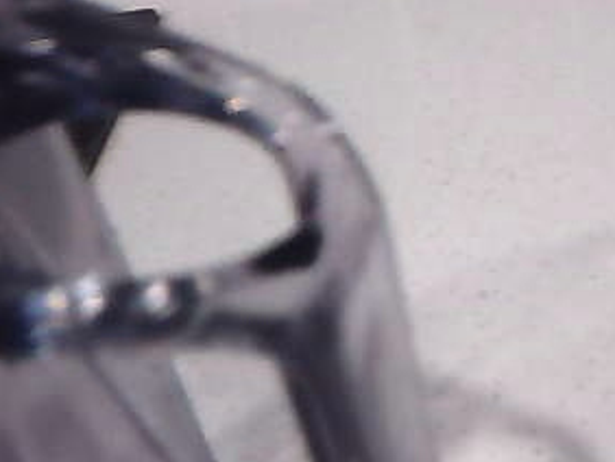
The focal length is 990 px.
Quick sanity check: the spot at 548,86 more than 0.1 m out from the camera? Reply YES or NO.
YES

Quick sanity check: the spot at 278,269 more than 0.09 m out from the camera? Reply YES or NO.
YES

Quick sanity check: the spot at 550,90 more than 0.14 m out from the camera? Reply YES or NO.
YES

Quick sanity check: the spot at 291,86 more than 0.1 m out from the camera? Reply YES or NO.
YES

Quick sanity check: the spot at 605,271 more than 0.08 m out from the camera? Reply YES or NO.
YES

